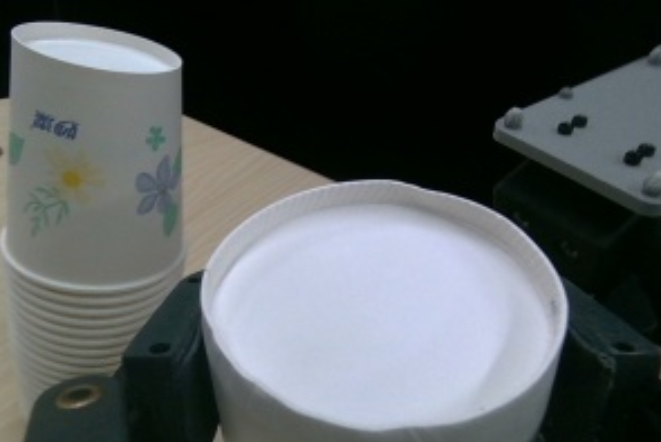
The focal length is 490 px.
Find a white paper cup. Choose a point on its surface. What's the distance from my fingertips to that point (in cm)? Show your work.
Where the fingertips would meet: at (367, 297), depth ≈ 11.2 cm
White paper cup: at (384, 297), depth ≈ 8.0 cm
Forward = object depth - fingertip depth = 8.0 - 11.2 = -3.2 cm
Right of the fingertips ≈ 0.0 cm
Down from the fingertips ≈ -0.2 cm
Straight-line distance = √(forward² + right² + down²) = √((-3.2)² + 0.0² + (-0.2)²) = 3.2 cm
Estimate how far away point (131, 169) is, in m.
0.167
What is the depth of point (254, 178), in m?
0.534
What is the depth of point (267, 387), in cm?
6.6
